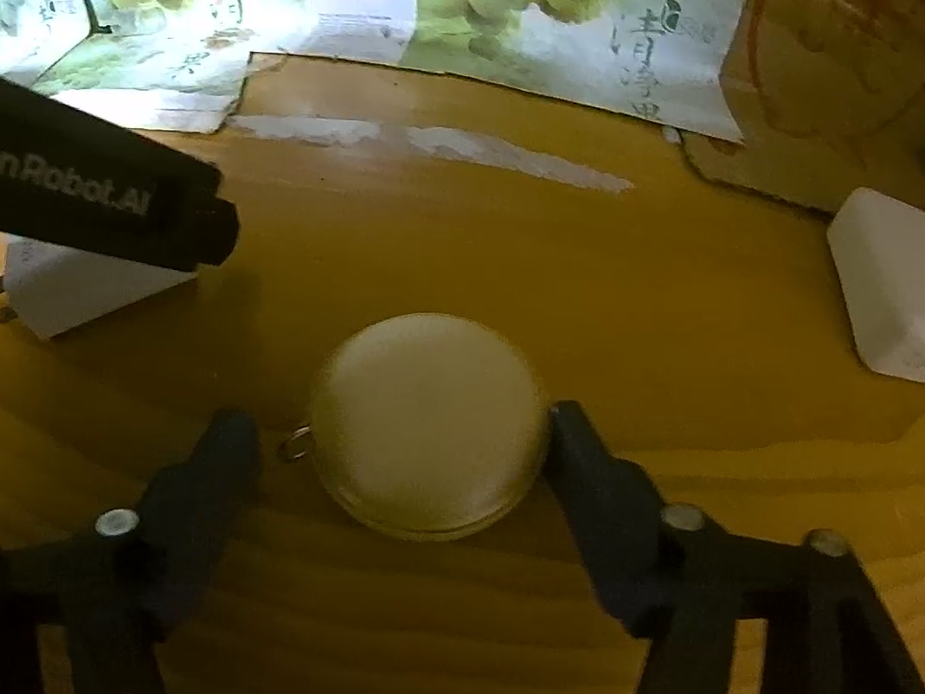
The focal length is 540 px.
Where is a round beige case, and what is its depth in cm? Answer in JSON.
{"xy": [429, 418], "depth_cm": 10.7}
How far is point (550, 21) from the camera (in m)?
0.226
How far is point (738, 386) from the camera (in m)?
0.128
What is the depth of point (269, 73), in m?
0.224
